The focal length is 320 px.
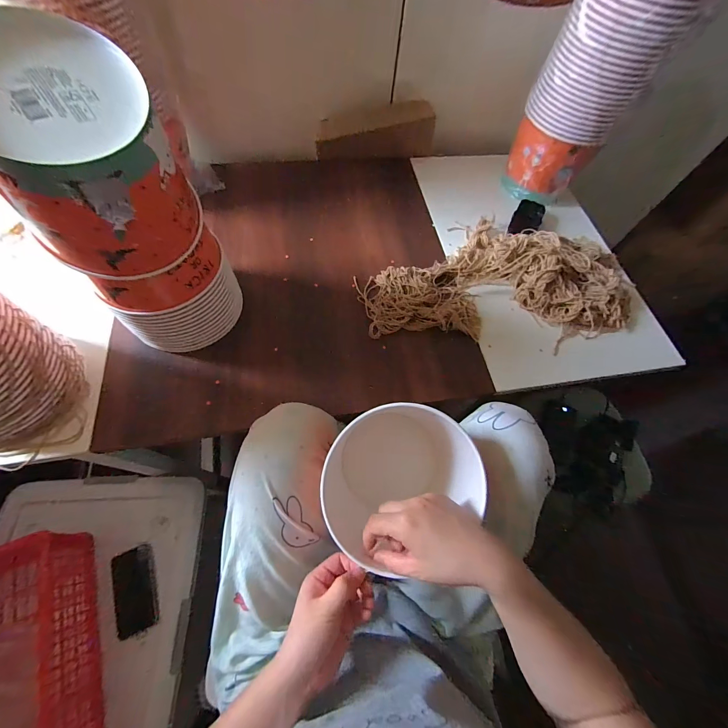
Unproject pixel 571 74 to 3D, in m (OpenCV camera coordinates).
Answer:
(0.318, -0.443, 0.485)

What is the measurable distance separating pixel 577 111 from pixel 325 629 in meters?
0.775

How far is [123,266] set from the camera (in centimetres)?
32.0

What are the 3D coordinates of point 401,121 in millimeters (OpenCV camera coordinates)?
(79, -506, 661)

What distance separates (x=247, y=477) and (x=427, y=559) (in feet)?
0.634

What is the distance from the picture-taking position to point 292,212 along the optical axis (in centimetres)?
63.3

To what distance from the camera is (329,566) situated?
0.337 m

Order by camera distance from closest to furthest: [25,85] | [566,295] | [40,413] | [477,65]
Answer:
1. [25,85]
2. [40,413]
3. [566,295]
4. [477,65]

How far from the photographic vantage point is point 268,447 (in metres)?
0.328

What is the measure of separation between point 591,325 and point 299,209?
0.575 meters

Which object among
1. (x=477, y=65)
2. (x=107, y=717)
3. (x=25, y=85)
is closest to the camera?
(x=25, y=85)

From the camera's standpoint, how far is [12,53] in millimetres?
234

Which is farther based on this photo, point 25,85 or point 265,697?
point 265,697

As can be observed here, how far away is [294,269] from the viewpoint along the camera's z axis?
0.560m

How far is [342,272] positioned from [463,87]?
23.20 inches

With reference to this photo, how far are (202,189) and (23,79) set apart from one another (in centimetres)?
41.4

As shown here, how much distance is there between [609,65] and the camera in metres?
0.455

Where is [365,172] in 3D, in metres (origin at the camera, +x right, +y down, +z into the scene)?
(0.003, -0.412, 0.683)

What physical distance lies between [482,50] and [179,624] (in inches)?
54.75

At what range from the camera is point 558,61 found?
499 millimetres

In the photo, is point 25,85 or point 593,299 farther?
point 593,299

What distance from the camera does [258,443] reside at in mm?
329
